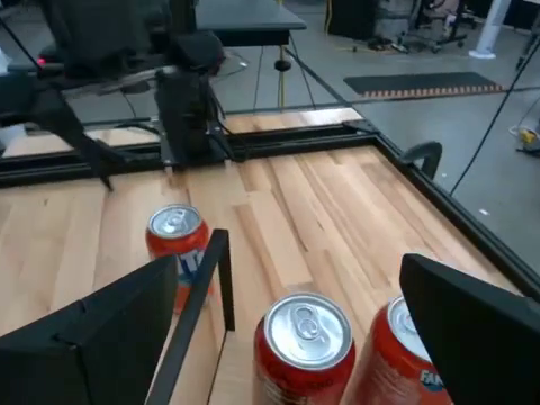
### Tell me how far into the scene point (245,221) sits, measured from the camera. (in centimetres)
It's 55.5 cm away.

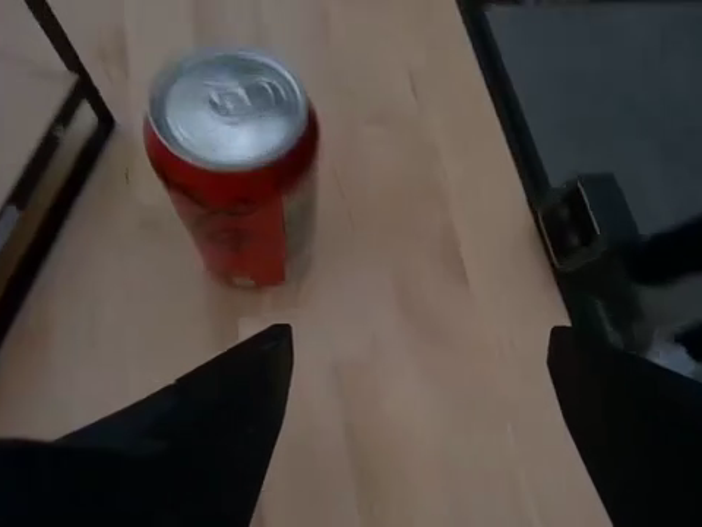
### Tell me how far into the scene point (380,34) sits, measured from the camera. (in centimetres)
It's 34.6 cm away.

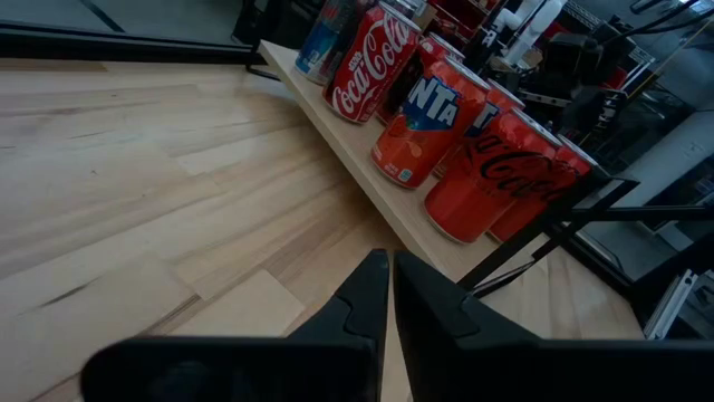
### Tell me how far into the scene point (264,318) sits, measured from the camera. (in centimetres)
It's 22.7 cm away.

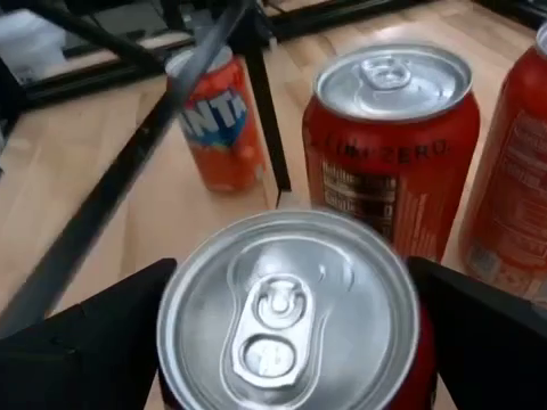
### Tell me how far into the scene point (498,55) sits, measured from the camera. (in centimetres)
It's 45.2 cm away.

